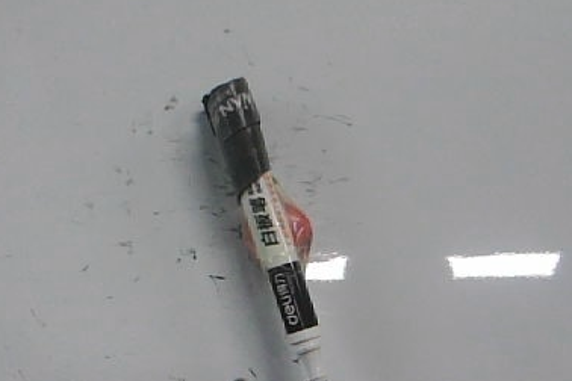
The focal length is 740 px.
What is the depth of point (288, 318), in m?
0.301
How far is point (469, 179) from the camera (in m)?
0.329
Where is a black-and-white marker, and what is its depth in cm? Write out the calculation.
Pixel: (268, 244)
Opposite edges: (222, 84), (318, 355)
Size in the image = √((318 − 222)² + (355 − 84)²) = 288 px
Actual size ≈ 11.9 cm
Depth = focal length × actual size ÷ size in the image = 740 × 11.9 ÷ 288 = 30.6 cm
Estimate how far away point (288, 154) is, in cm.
33.1
